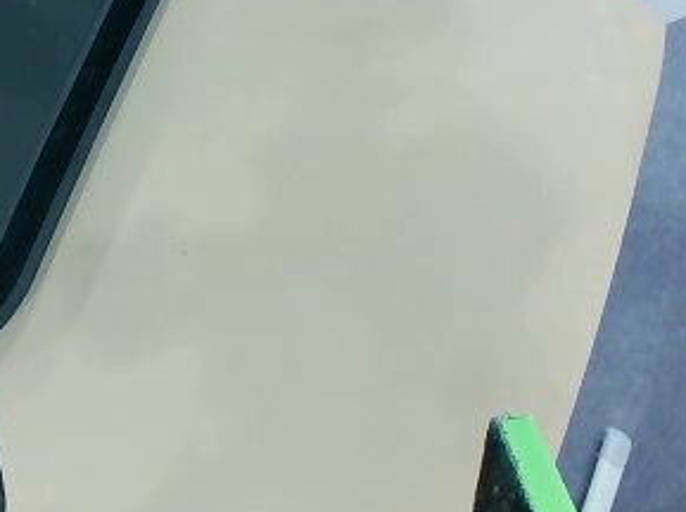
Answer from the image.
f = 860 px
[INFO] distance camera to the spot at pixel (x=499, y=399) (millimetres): 358
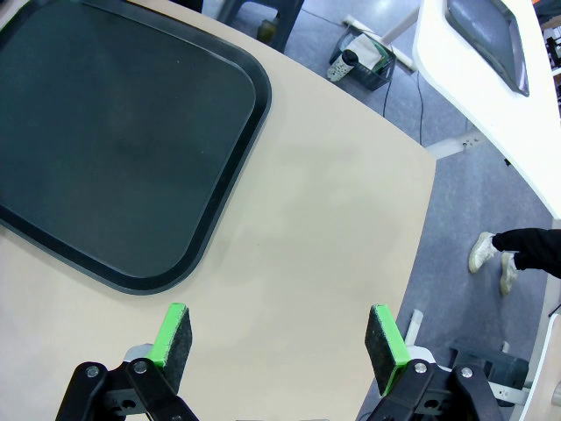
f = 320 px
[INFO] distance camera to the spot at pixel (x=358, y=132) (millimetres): 359
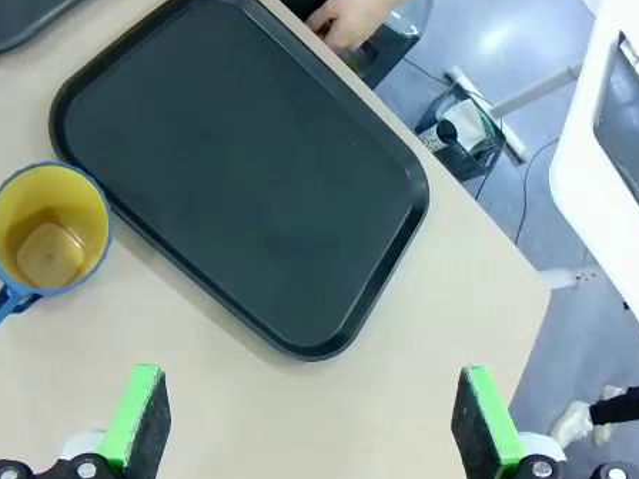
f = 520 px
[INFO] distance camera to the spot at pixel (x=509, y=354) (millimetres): 592
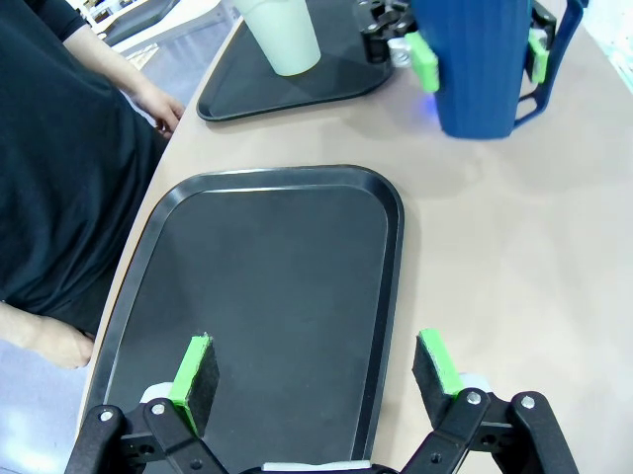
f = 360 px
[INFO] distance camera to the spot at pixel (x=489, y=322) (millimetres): 229
